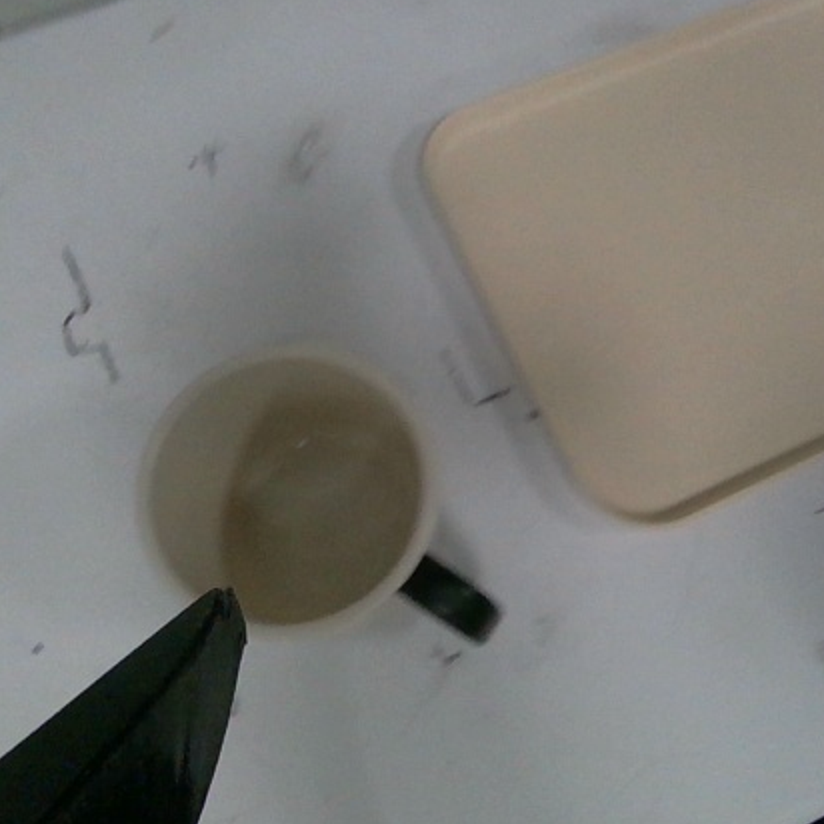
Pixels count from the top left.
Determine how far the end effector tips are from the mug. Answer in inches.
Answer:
approximately 10.2 inches
